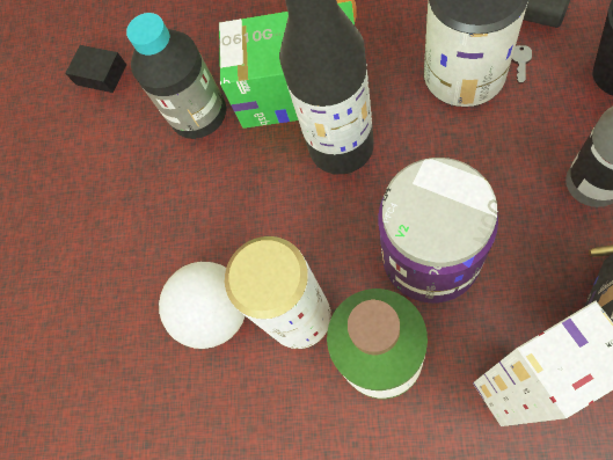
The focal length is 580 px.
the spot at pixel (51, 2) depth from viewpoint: 0.645m
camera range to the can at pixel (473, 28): 0.423m
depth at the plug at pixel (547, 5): 0.518m
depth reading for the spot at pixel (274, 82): 0.485m
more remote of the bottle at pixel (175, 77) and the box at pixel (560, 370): The bottle
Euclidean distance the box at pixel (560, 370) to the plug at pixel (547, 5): 0.382m
